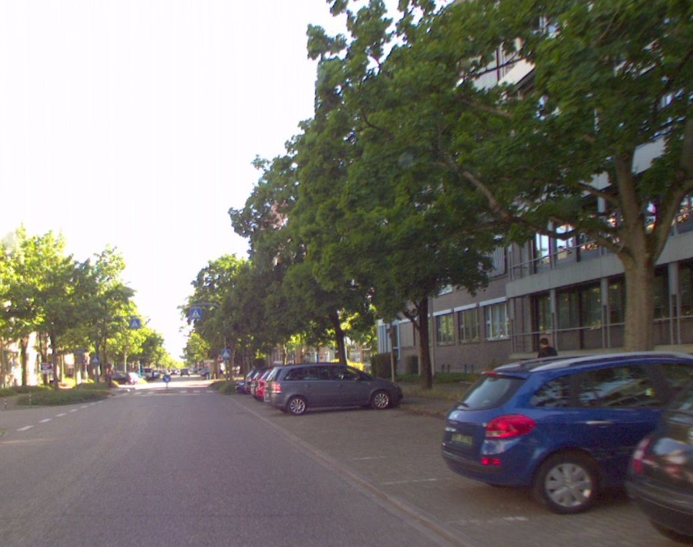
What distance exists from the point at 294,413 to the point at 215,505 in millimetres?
13340

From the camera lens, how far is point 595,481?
6.90 metres

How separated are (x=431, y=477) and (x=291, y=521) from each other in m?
2.93

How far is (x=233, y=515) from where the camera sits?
21.5 ft

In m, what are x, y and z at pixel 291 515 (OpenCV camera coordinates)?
(-0.59, 2.50, 6.60)

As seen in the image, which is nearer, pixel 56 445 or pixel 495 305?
pixel 56 445

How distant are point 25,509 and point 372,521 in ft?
12.6

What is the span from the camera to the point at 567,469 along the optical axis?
6.83 meters

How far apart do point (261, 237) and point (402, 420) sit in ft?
67.2

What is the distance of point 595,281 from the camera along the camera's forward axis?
32761 millimetres

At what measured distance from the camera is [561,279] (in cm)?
3322

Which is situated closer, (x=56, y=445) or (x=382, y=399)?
(x=56, y=445)

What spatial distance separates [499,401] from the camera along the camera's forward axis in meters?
7.12

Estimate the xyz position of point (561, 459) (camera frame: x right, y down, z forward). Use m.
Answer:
(1.99, 1.82, 6.83)

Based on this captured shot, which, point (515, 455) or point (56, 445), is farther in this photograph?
point (56, 445)

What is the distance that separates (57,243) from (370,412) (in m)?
25.8

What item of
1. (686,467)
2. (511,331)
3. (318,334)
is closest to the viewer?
(686,467)

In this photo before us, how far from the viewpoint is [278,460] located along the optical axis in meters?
10.9

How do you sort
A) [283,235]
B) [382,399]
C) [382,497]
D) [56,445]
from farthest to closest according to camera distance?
[283,235], [382,399], [56,445], [382,497]

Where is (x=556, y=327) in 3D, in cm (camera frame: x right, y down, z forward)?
(927, 267, 3373)

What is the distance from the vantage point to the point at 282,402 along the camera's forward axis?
20.1 meters

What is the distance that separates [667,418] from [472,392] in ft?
7.68

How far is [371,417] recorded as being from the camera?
18.5m
